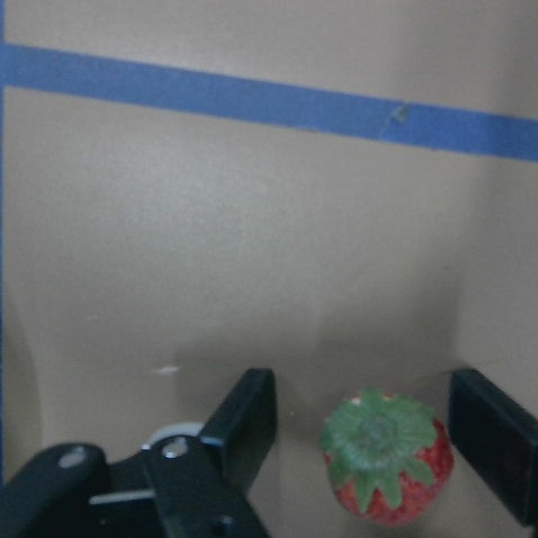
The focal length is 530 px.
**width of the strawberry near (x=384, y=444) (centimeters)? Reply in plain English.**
About 3.0 cm, judging by the image.

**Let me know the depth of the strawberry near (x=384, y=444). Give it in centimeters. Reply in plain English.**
Estimated at 12.1 cm.

